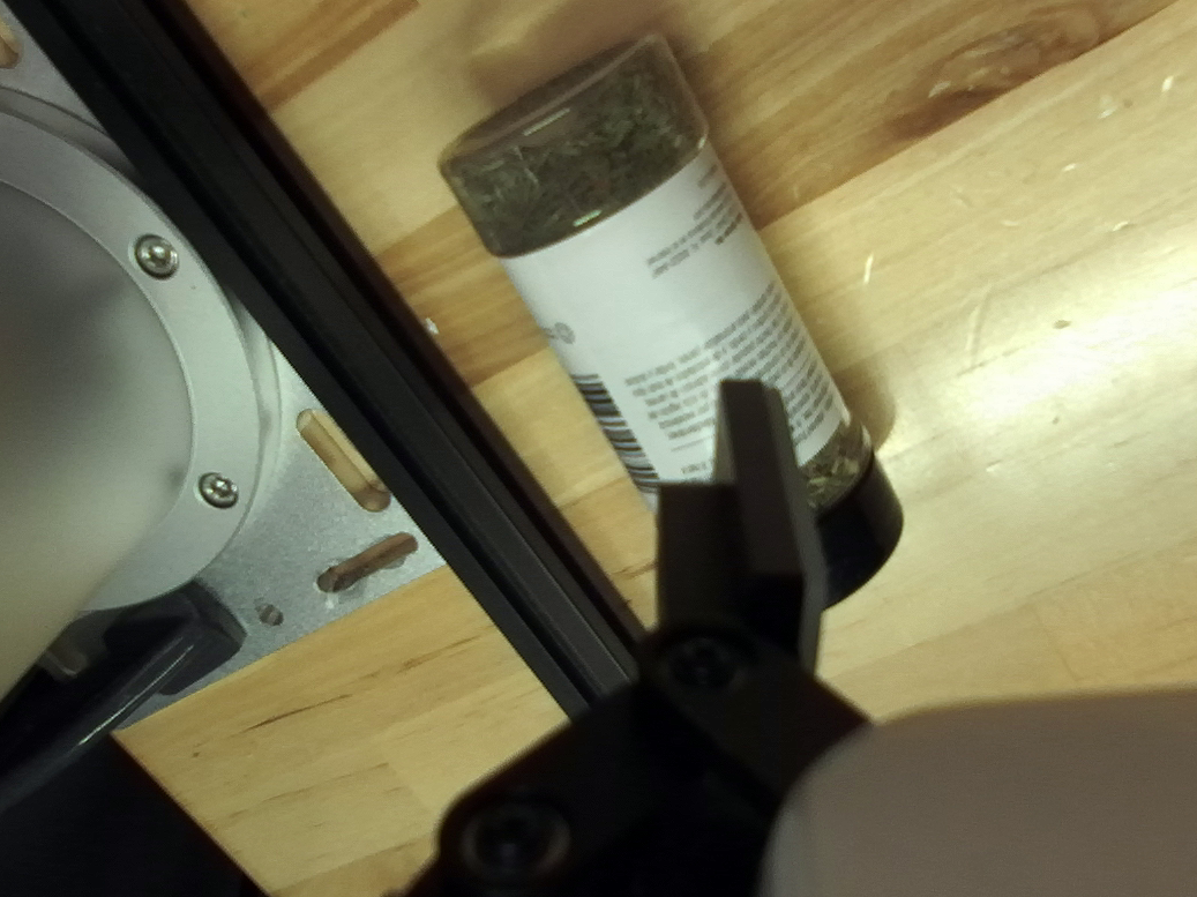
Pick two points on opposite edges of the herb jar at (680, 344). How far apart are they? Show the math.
Actual span ≈ 4.1 cm
Endpoints: (582, 395), (784, 292)
Span in the image = √((784 − 582)² + (395 − 292)²) = 227 px
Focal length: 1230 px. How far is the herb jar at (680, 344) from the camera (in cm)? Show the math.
Depth = focal length × actual span / span in the image = 1230 × 4.1 / 227 = 22.2 cm
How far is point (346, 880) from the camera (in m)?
0.357
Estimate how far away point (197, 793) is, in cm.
34.9
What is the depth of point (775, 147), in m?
0.235
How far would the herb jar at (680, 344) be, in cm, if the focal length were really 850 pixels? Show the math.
Depth = focal length × actual span / span in the image = 850 × 4.1 / 227 = 15.4 cm
